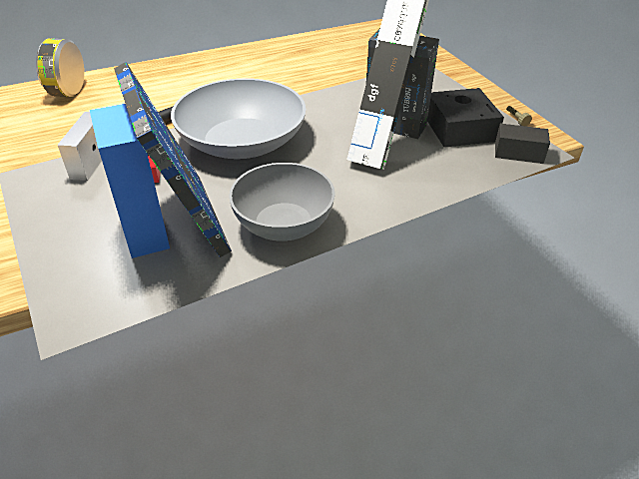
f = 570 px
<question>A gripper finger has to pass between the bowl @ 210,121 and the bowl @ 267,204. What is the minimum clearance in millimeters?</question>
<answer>46 mm</answer>
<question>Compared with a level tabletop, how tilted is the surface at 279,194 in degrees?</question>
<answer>44°</answer>
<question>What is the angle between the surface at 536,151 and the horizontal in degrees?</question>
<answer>90°</answer>
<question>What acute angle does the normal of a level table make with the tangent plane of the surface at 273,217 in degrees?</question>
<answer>90°</answer>
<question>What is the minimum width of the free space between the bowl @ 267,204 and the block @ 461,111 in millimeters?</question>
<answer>210 mm</answer>
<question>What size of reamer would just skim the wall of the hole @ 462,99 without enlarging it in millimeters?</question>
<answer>24 mm</answer>
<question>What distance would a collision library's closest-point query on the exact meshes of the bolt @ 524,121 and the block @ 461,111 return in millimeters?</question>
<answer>42 mm</answer>
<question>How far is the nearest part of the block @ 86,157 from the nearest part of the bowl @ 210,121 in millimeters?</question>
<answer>88 mm</answer>
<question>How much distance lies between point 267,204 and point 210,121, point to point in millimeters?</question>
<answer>212 mm</answer>
